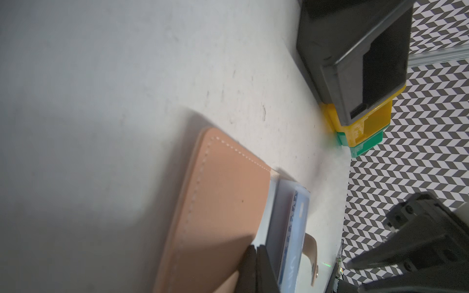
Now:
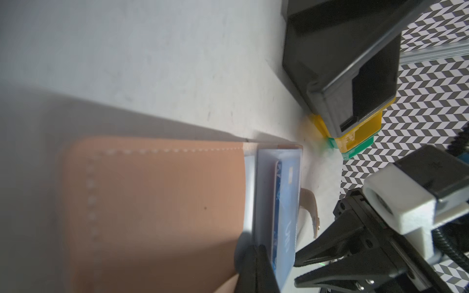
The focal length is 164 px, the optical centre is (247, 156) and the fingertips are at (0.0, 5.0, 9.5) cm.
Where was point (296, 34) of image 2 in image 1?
[309, 17]
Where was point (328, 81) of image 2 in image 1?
[341, 55]
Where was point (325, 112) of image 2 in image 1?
[336, 91]
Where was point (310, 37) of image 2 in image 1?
[323, 19]
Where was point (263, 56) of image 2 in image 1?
[280, 34]
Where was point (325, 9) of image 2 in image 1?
out of view
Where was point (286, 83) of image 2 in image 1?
[299, 65]
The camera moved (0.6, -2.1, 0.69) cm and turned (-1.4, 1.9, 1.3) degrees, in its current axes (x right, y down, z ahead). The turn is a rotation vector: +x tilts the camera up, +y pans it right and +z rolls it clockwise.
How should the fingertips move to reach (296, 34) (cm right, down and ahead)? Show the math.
In image 1: (309, 17)
Lens distortion: small, but non-square pixels can throw off triangulation
Depth: about 11.2 cm
Right of the camera: about 3.3 cm
Down from the camera: about -7.9 cm
From the fingertips = (right, down, depth) - fingertips = (3.3, -7.9, 11.2) - (0.0, 5.0, 9.5) = (3.3, -12.9, 1.7) cm
Is that point where the fingertips would close? no
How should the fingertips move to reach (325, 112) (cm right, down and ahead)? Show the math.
In image 1: (336, 91)
Lens distortion: small
Without the rotation = (336, 91) rotated by (1.4, -1.9, -1.3) degrees = (328, 86)
Disparity in y = 86 - 112 = -26 px
Pixels from centre = 86 - 156 = -70 px
Depth = (focal length * move down - pixels from centre * move ahead) / disparity = (164 * (-2.1) - (-70) * 0.69) / (-26) = (-344.4 - (-48.3)) / (-26) = -296.1 / (-26) = 11.4 cm
Right of the camera: about 5.4 cm
Down from the camera: about -2.9 cm
From the fingertips = (right, down, depth) - fingertips = (5.4, -2.9, 11.4) - (0.0, 5.0, 9.5) = (5.4, -7.9, 1.9) cm
Is that point where the fingertips would close? no
